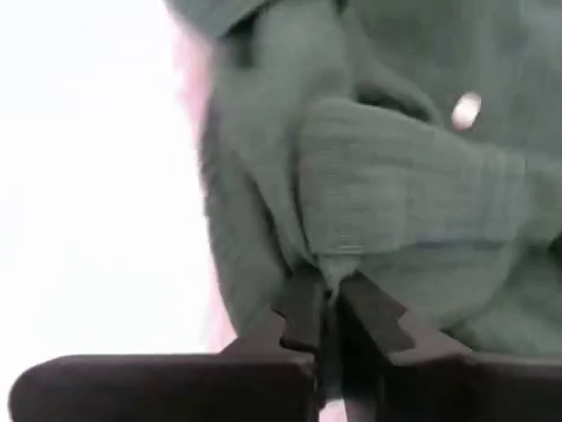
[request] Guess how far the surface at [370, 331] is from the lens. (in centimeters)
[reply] Around 6.5 centimeters
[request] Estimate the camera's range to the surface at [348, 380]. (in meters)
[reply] Around 0.080 meters
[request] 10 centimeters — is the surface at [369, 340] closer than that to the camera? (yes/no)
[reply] Yes
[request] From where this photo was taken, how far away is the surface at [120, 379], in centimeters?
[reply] Around 3.4 centimeters
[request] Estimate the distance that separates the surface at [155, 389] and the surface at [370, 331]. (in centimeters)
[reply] Around 4.1 centimeters
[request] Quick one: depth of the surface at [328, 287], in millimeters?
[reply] Around 88 millimeters
